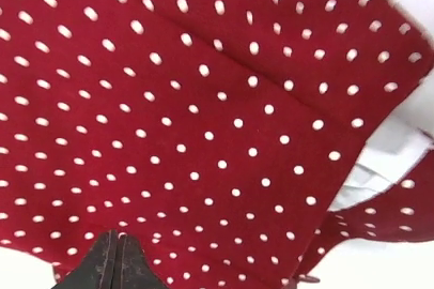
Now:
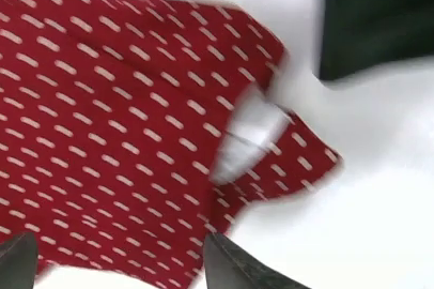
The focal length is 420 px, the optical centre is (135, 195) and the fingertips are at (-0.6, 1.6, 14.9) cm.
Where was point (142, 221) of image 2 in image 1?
[219, 248]
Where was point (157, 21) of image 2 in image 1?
[276, 7]
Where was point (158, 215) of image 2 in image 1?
[241, 244]
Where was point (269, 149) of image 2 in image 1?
[398, 181]
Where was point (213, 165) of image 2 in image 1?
[324, 196]
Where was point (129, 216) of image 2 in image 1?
[205, 240]
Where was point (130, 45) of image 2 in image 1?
[237, 34]
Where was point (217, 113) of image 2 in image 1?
[340, 133]
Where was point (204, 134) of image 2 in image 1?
[318, 156]
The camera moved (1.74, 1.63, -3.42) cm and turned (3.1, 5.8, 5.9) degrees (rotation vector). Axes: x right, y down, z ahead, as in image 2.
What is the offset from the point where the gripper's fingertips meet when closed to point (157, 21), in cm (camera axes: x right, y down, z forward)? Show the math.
Same point in image 1: (276, 7)
Lens distortion: small
Corrected for the turn = (276, 7) rotated by (-3.1, -5.8, -5.9) degrees = (210, 27)
Shift in x = 210 - 157 = 53 px
Pixels from centre = 210 - 135 = 75 px
Depth = (focal length × move right - pixels from centre × move ahead) / shift = (420 × 1.74 - 75 × (-3.42)) / 53 = (730.8 - (-256.5)) / 53 = 987.3 / 53 = 18.6 cm
Right of the camera = (x - centre x) × depth / focal length = (157 - 135) × 18.6 / 420 = 1.0 cm
Down from the camera = (y - centre y) × depth / focal length = (21 - 195) × 18.6 / 420 = -7.7 cm
Offset = (right, down, depth) - fingertips = (1.0, -7.7, 18.6) - (-0.6, 1.6, 14.9) = (1.6, -9.3, 3.7) cm
If I closed now, would that point be between the fingertips? no
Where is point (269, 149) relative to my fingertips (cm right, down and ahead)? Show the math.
Same point in image 1: (398, 181)
Lens distortion: small
Corrected for the turn = (398, 181) rotated by (-3.1, -5.8, -5.9) degrees = (340, 181)
Shift in x = 340 - 269 = 71 px
Pixels from centre = 340 - 135 = 205 px
Depth = (focal length × move right - pixels from centre × move ahead) / shift = (420 × 1.74 - 205 × (-3.42)) / 71 = (730.8 - (-701.1)) / 71 = 1431.9 / 71 = 20.2 cm
Right of the camera = (x - centre x) × depth / focal length = (269 - 135) × 20.2 / 420 = 6.4 cm
Down from the camera = (y - centre y) × depth / focal length = (149 - 195) × 20.2 / 420 = -2.2 cm
Offset = (right, down, depth) - fingertips = (6.4, -2.2, 20.2) - (-0.6, 1.6, 14.9) = (7.0, -3.8, 5.3) cm
If I closed now, would that point be between the fingertips? no
